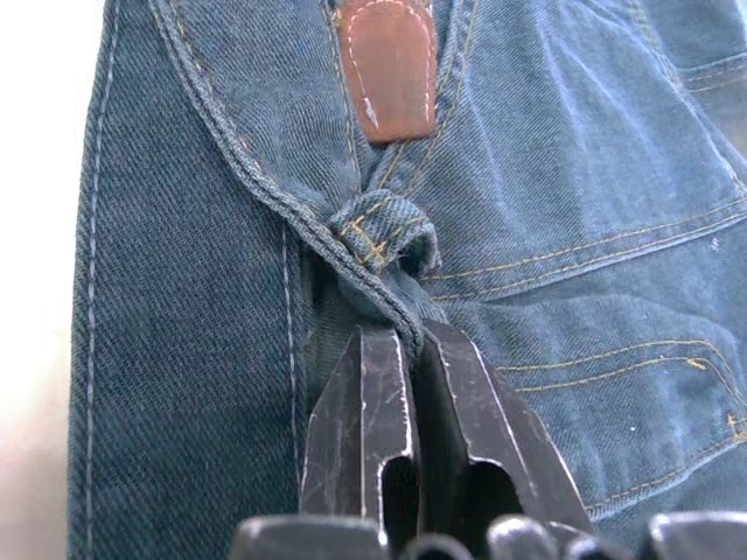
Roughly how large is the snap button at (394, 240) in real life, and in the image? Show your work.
Real span: about 2.3 cm
Edge pixels: (357, 198), (421, 272)
Span in pixels = sqrt((421 - 357)^2 + (272 - 198)^2) = 98 px
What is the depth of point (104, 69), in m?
0.096
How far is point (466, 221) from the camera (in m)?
0.121
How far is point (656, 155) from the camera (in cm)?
18.3
